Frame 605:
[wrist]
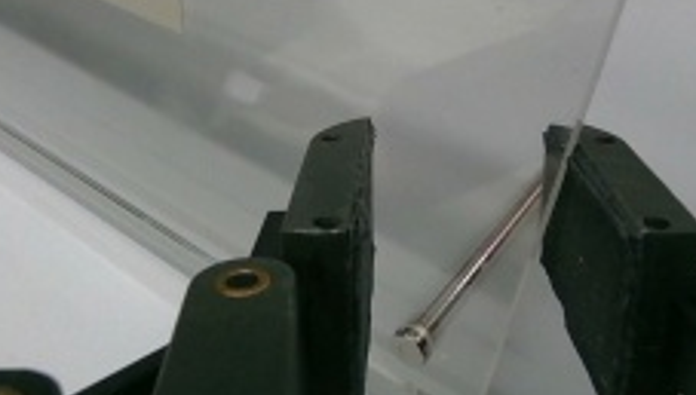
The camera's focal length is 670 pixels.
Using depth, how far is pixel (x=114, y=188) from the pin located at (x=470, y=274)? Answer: 0.098 meters.
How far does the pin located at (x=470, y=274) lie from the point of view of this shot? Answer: 0.157 meters.
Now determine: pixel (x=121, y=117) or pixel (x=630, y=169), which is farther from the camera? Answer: Pixel (x=121, y=117).
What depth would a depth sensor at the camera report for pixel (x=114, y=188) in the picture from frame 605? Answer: 0.186 meters.
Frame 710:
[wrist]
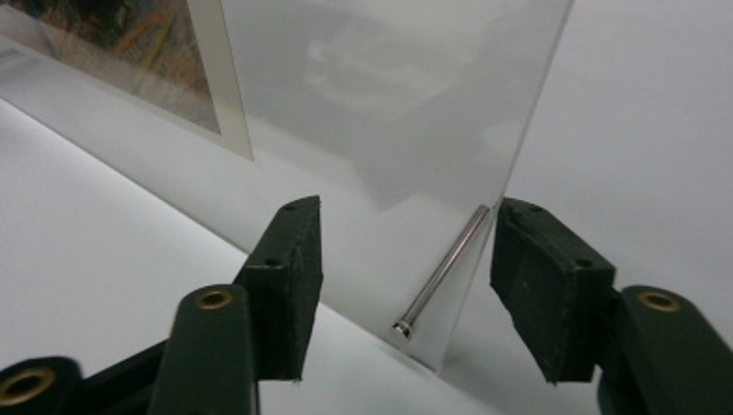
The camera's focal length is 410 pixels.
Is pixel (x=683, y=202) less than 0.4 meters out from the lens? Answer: Yep.
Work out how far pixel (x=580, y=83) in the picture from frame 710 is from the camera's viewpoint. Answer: 0.210 meters.
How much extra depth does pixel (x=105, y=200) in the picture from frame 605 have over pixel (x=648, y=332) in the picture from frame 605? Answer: 0.107 meters.
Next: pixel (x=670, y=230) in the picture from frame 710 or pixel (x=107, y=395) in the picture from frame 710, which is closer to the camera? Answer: Pixel (x=107, y=395) in the picture from frame 710.
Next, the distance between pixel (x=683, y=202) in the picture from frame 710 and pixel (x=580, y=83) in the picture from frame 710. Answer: 0.080 meters.
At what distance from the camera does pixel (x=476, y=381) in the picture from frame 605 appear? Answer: 0.146 meters.
